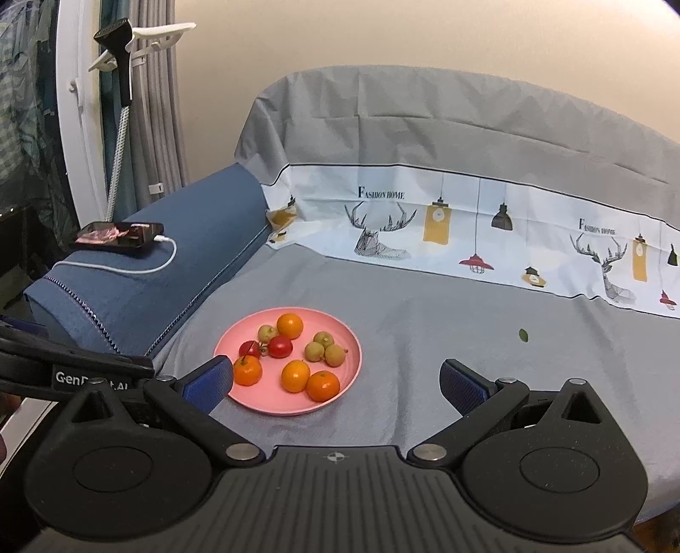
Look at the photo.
Depth-wise, which is further back, the spot at column 455, row 121 or the spot at column 169, row 380?
That's the spot at column 455, row 121.
How far back from the lens is the spot at column 128, row 223?
It's about 42.6 cm away.
What's the distance from my viewpoint to the spot at column 373, row 56?
Approximately 74.5 cm.
Say the depth of the spot at column 431, row 297.
Looks like 57.1 cm.
Judge whether the spot at column 191, row 171 lies more than 47 cm away from the camera.
yes
